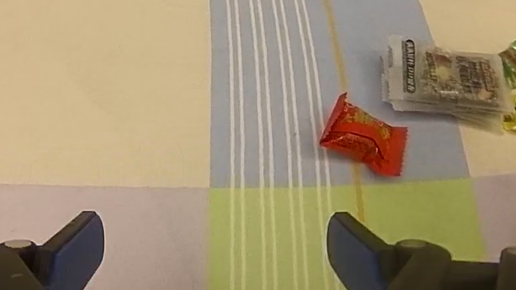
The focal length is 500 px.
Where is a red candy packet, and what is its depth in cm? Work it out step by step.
Pixel: (353, 131)
Opposite edges: (357, 160), (377, 119)
Span in pixels = sqrt((377 - 357)^2 + (160 - 119)^2) = 46 px
Actual span ≈ 2.4 cm
Distance from the camera = focal length * actual span / span in pixels = 500 * 2.4 / 46 = 26.1 cm
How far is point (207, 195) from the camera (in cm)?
23.8
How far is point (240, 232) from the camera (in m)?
0.23
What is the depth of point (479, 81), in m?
0.26
